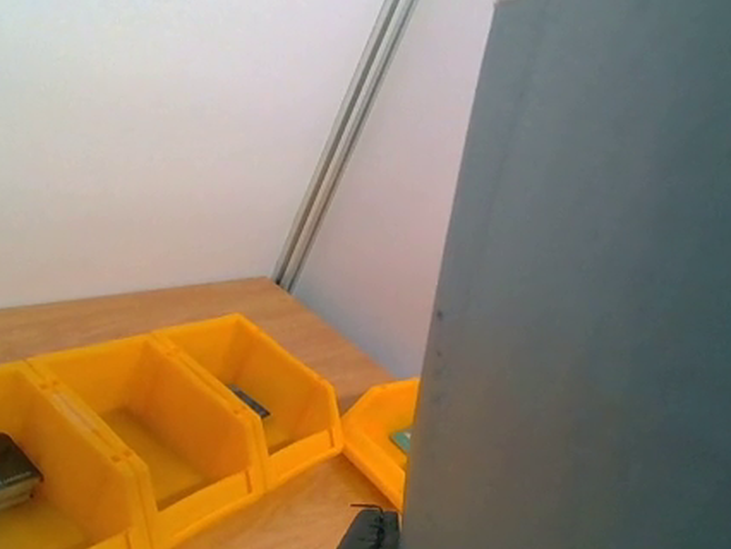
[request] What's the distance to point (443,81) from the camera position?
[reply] around 88.1cm
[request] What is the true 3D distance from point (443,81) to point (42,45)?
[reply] around 47.7cm
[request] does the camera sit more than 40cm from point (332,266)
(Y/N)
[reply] Y
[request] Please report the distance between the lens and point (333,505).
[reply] around 63.5cm
